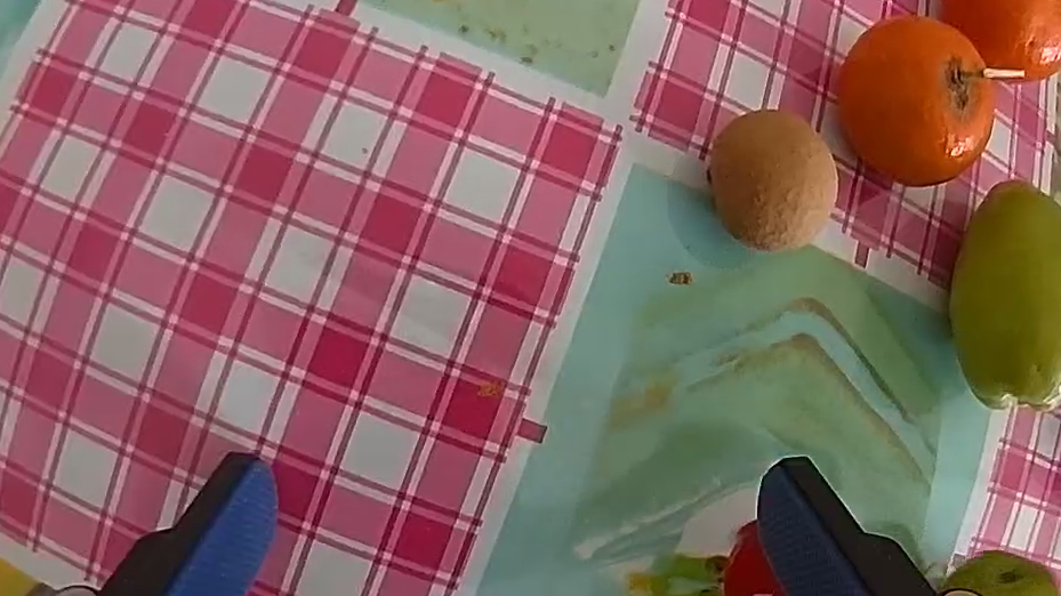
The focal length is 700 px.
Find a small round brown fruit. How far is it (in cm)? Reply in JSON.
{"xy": [769, 161], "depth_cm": 12.0}
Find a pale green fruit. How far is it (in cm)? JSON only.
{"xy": [1022, 290], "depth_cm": 12.0}
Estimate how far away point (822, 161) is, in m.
0.121
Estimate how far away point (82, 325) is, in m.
0.116
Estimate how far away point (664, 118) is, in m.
0.140
